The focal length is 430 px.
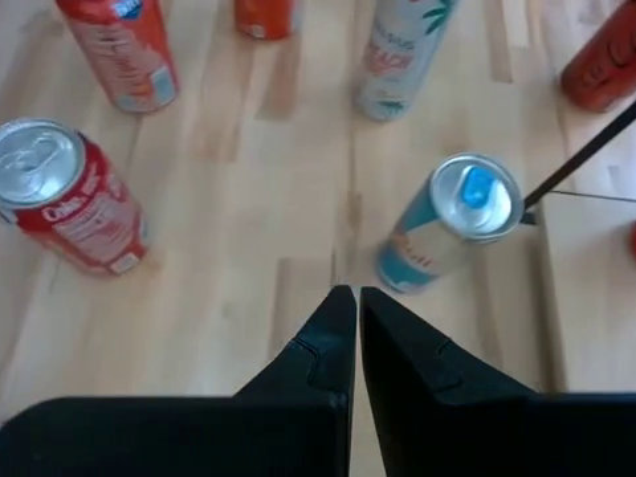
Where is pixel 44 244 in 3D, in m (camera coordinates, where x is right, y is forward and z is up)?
(-0.157, 0.247, -0.003)

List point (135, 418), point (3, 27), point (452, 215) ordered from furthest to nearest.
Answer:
point (3, 27) → point (452, 215) → point (135, 418)

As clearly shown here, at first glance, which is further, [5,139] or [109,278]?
[109,278]

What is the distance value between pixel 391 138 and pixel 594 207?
6.99 inches

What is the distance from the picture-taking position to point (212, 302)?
0.329 m

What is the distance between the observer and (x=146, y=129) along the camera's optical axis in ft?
1.238

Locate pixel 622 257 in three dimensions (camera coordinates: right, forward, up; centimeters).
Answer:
(23.5, 32.4, -1.5)

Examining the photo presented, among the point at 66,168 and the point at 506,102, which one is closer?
the point at 66,168

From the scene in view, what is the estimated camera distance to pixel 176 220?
0.349 metres

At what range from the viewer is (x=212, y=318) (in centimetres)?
32.5

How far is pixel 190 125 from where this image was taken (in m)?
0.382

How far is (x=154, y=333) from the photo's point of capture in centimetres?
31.8

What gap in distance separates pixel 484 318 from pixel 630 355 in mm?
100

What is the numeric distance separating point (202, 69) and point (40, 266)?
8.73 inches

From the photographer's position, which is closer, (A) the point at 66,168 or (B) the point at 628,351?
(A) the point at 66,168

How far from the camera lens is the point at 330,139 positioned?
0.390m

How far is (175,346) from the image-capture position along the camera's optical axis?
31.6 centimetres

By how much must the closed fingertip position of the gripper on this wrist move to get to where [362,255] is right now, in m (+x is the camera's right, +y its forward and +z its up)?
(0.024, 0.245, 0.005)

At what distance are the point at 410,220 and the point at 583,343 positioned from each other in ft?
0.529

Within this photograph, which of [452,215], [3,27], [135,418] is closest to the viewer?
[135,418]

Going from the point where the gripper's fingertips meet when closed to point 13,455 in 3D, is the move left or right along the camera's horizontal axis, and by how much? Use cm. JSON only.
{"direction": "left", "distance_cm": 3.7}

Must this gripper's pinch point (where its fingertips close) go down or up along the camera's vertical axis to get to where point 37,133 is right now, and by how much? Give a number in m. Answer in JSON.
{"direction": "up", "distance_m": 0.075}

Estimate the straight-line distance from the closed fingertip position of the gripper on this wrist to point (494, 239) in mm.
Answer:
145

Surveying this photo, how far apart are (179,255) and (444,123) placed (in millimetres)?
270

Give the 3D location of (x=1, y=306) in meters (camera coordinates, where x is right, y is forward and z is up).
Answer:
(-0.230, 0.314, -0.050)

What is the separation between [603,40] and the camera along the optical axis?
1.233ft

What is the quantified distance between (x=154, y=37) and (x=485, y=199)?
0.263m
